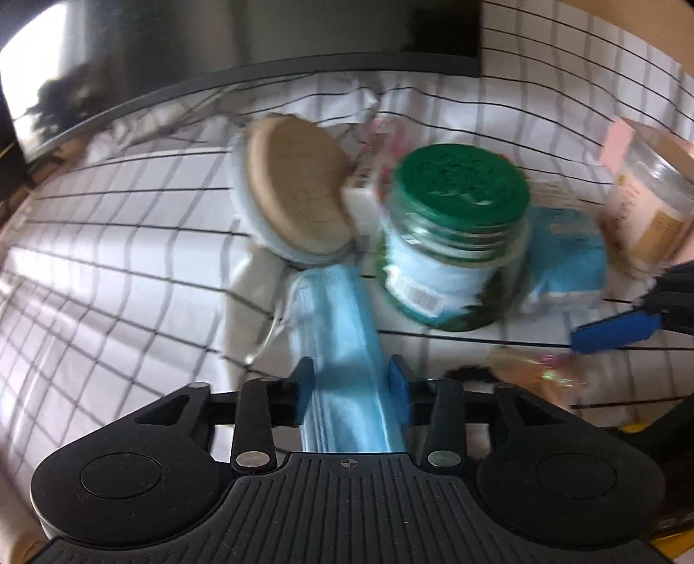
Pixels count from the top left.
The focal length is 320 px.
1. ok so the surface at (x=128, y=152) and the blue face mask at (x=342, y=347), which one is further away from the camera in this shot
the surface at (x=128, y=152)
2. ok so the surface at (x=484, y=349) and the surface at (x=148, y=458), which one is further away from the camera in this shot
the surface at (x=484, y=349)
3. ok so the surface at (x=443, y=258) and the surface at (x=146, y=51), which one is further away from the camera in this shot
the surface at (x=146, y=51)
